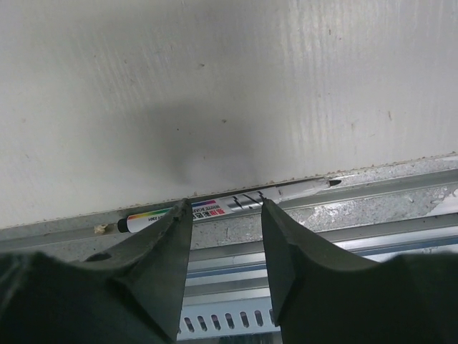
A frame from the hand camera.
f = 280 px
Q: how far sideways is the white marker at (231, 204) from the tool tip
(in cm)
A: 0.2 centimetres to the right
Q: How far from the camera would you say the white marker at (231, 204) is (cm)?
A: about 16.5 centimetres
